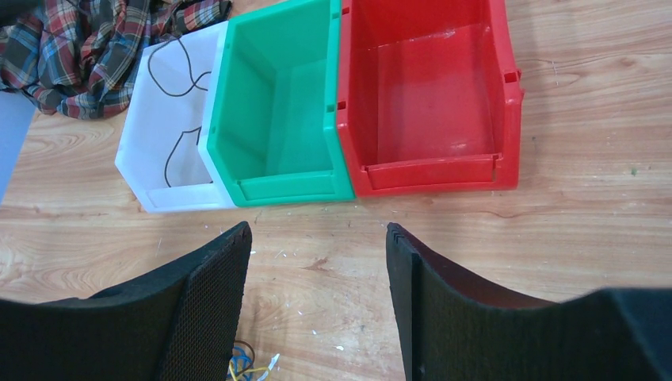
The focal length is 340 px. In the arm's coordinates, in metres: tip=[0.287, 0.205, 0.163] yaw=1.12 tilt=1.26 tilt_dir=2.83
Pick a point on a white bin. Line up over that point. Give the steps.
White bin: pixel (164, 115)
Going straight down, the gripper lands at: (399, 273)
Gap right in the picture ≈ -0.249 m
Gap up in the picture ≈ 0.182 m
Picture right, in the arm's axes = (cos(yaw), sin(yaw)) = (cos(1.12), sin(1.12)) = (0.436, 0.900)
Picture up, in the arm's axes = (-sin(yaw), cos(yaw)) = (-0.900, 0.436)
Move = gap right × picture right + gap up × picture up = -0.249 × (0.436, 0.900) + 0.182 × (-0.900, 0.436) = (-0.272, -0.145) m
Goal = tip + move = (0.287, 0.205) + (-0.272, -0.145) = (0.015, 0.060) m
Length of the move = √((-0.272)² + (-0.145)²) = 0.308 m
Already lined up (within 0.02 m)? 0.308 ≥ 0.02, so no
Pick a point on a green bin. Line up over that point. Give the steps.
Green bin: pixel (273, 144)
Going straight down, the gripper lands at: (399, 273)
Gap right in the picture ≈ -0.123 m
Gap up in the picture ≈ 0.138 m
Picture right, in the arm's axes = (cos(yaw), sin(yaw)) = (cos(1.12), sin(1.12)) = (0.436, 0.900)
Picture up, in the arm's axes = (-sin(yaw), cos(yaw)) = (-0.900, 0.436)
Move = gap right × picture right + gap up × picture up = -0.123 × (0.436, 0.900) + 0.138 × (-0.900, 0.436) = (-0.178, -0.051) m
Goal = tip + move = (0.287, 0.205) + (-0.178, -0.051) = (0.109, 0.154) m
Length of the move = √((-0.178)² + (-0.051)²) = 0.185 m
Already lined up (within 0.02 m)? 0.185 ≥ 0.02, so no
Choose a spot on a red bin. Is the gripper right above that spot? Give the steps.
Red bin: pixel (430, 91)
Going straight down, the gripper lands at: (399, 273)
Gap right in the picture ≈ 0.042 m
Gap up in the picture ≈ 0.159 m
Picture right, in the arm's axes = (cos(yaw), sin(yaw)) = (cos(1.12), sin(1.12)) = (0.436, 0.900)
Picture up, in the arm's axes = (-sin(yaw), cos(yaw)) = (-0.900, 0.436)
Move = gap right × picture right + gap up × picture up = 0.042 × (0.436, 0.900) + 0.159 × (-0.900, 0.436) = (-0.125, 0.107) m
Goal = tip + move = (0.287, 0.205) + (-0.125, 0.107) = (0.162, 0.312) m
Length of the move = √((-0.125)² + 0.107²) = 0.165 m
Lined up (within 0.02 m)? 0.165 ≥ 0.02, so no
